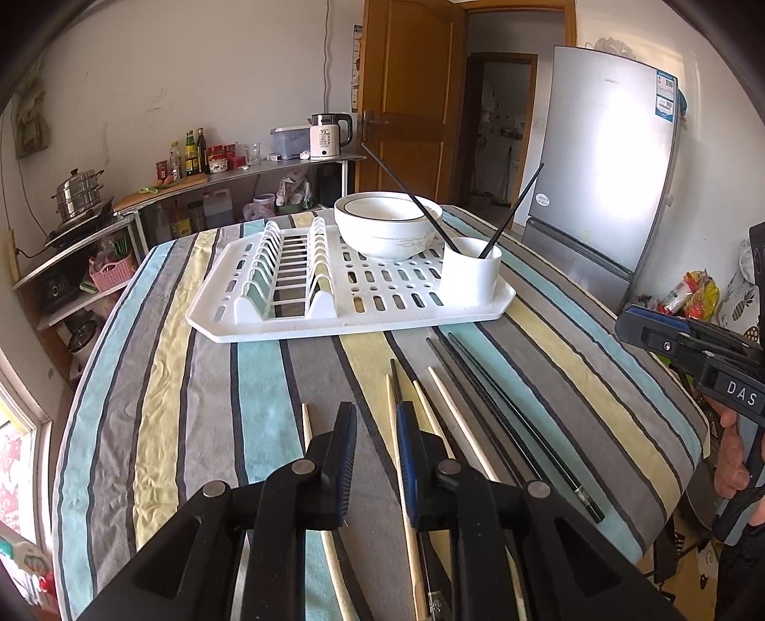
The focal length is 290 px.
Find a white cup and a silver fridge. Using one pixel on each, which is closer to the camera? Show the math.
White cup: at (468, 279), depth ≈ 30.9 cm
Silver fridge: at (598, 197), depth ≈ 71.0 cm
Compare the depths: 30.9 < 71.0
Closer: white cup
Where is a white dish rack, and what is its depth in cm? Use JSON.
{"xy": [290, 283], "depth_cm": 35.9}
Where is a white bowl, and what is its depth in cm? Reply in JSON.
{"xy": [381, 225], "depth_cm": 33.9}
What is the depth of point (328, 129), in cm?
110.2
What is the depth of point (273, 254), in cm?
40.1
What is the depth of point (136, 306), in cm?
31.8
